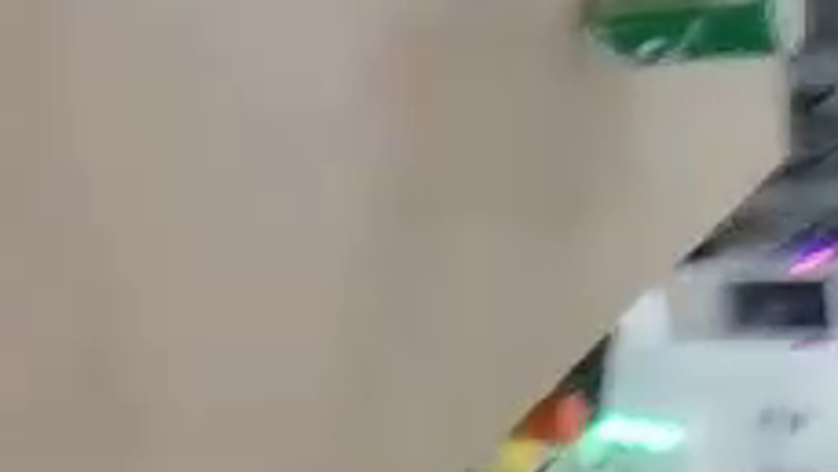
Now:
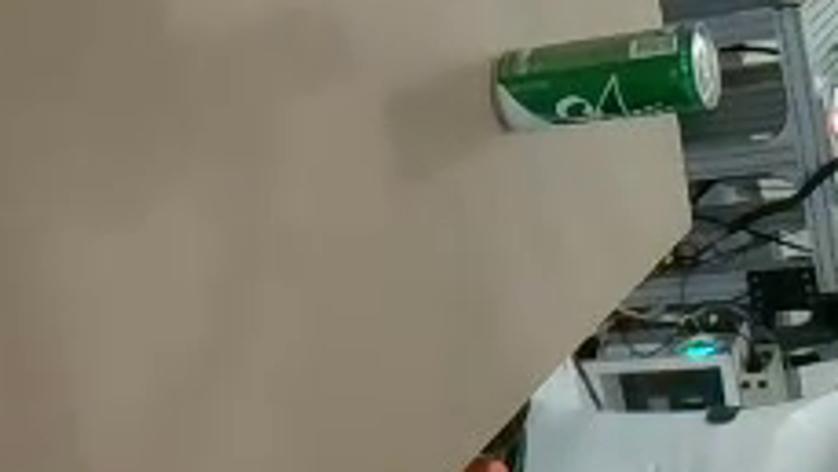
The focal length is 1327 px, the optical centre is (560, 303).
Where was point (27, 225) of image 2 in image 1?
[86, 199]
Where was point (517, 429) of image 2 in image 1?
[595, 362]
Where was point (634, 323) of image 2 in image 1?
[751, 226]
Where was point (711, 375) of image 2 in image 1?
[815, 288]
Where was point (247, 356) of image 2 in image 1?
[308, 312]
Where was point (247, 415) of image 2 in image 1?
[306, 368]
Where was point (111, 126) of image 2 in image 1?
[172, 98]
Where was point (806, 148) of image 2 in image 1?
out of view
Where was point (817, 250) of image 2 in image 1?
out of view
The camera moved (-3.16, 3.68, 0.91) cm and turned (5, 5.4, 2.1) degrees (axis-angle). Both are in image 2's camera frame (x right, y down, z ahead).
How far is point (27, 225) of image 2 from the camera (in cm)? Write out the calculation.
Match in image 1: (86, 199)
Lens distortion: too large to triangulate
Depth ≈ 44.6 cm
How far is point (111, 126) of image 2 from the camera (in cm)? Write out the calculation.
Match in image 1: (172, 98)
Lens distortion: too large to triangulate
Depth ≈ 48.9 cm
